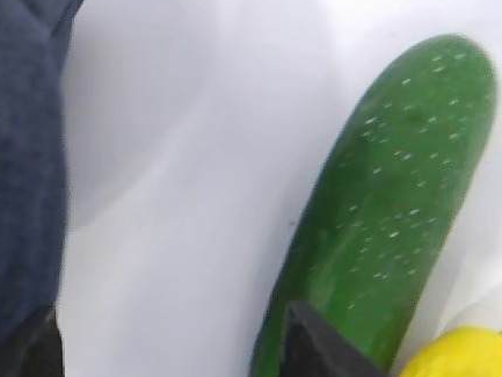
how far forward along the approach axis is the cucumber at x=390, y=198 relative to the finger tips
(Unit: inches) 2.2 inches
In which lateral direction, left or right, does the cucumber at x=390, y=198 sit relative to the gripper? Right
